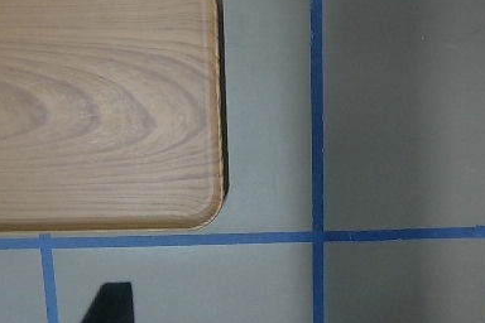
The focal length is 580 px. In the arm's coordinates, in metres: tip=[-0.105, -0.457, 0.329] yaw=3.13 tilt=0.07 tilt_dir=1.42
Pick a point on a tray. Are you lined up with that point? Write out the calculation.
Tray: at (29, 101)
Where the gripper would land: (281, 83)
Error right in the picture: about -0.213 m
Error up in the picture: about -0.013 m
Picture right, in the arm's axes = (cos(yaw), sin(yaw)) = (cos(3.13), sin(3.13)) = (-1.000, 0.012)
Picture up, in the arm's axes = (-sin(yaw), cos(yaw)) = (-0.012, -1.000)
Move = error right * picture right + error up * picture up = -0.213 * (-1.000, 0.012) + (-0.013) * (-0.012, -1.000) = (0.213, 0.010) m
New position = tip + move = (-0.105, -0.457) + (0.213, 0.010) = (0.108, -0.447) m
Length of the move = sqrt(0.213^2 + 0.010^2) = 0.213 m
Lined up (within 0.02 m)? 0.213 >= 0.02, so no
